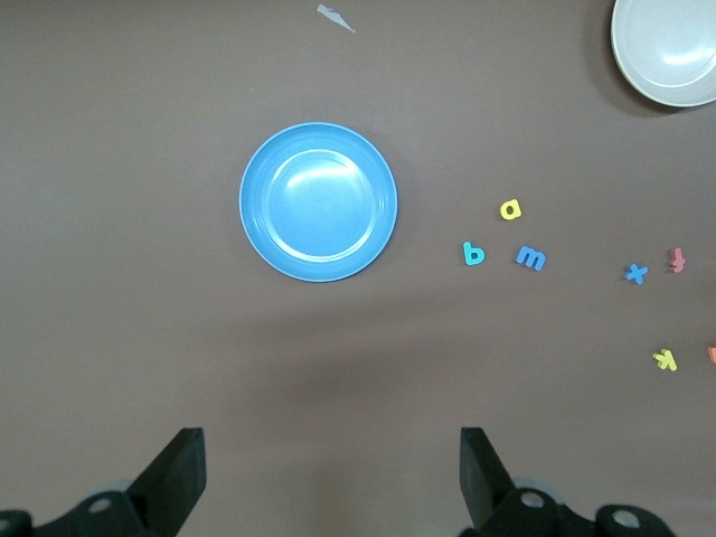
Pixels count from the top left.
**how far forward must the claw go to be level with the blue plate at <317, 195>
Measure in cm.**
approx. 40.9 centimeters

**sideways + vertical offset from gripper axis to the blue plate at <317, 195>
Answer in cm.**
left by 4.8 centimeters / up by 12.8 centimeters

